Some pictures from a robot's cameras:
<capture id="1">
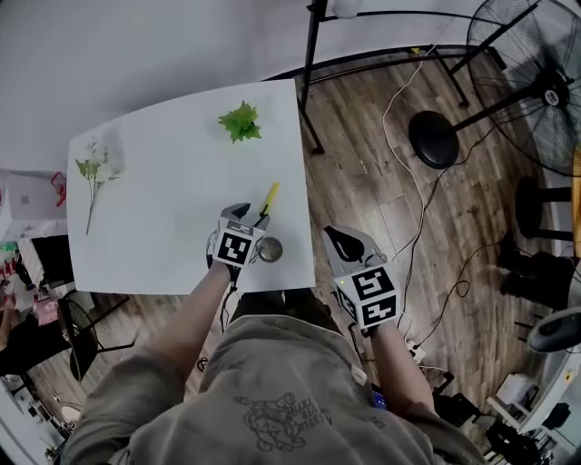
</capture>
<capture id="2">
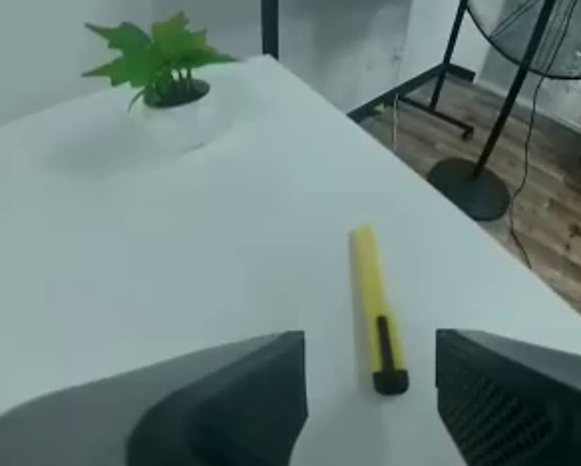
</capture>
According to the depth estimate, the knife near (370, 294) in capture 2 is 144 millimeters from the camera.
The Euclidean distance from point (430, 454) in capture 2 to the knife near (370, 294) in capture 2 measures 78 millimeters.
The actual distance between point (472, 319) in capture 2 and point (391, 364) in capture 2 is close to 60 millimeters.
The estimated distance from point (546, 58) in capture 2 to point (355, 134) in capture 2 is 971 millimeters.
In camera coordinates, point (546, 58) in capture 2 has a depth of 638 millimeters.
